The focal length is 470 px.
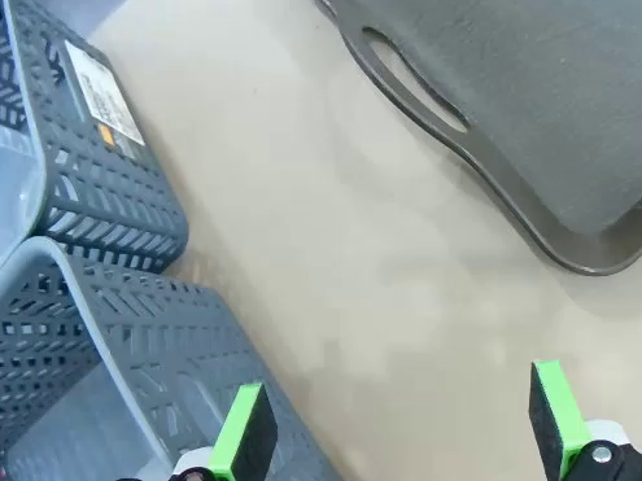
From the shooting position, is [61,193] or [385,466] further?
[385,466]

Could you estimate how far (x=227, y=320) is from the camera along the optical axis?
10.17 inches

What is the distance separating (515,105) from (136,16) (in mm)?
294

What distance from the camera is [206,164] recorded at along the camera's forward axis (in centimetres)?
29.1

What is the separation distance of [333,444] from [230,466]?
0.518 feet

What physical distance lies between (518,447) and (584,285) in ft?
0.30

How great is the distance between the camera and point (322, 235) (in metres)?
0.26

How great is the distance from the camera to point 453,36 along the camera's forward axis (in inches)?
9.83

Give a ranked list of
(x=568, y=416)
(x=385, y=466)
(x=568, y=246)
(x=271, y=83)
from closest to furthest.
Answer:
(x=568, y=416) < (x=568, y=246) < (x=385, y=466) < (x=271, y=83)

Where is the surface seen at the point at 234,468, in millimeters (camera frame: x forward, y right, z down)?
(103, -22, 54)

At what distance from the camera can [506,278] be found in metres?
0.23

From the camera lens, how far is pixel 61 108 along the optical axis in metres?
0.21

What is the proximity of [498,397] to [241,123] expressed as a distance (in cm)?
21.9

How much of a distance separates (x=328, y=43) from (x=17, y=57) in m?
0.18

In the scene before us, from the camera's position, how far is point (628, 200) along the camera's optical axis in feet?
0.69

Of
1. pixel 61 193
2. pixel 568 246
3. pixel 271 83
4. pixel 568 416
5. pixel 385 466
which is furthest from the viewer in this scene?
pixel 271 83

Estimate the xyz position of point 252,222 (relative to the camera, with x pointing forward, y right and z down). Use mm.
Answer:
(276, -41, -11)

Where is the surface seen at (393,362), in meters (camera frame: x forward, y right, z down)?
(0.241, 0.038, 0.064)

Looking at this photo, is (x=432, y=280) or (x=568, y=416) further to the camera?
(x=432, y=280)

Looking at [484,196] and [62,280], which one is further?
[484,196]

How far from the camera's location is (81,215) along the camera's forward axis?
0.19 meters

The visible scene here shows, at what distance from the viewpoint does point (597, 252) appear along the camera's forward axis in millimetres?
200

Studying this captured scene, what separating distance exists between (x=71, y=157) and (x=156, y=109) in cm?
13.1
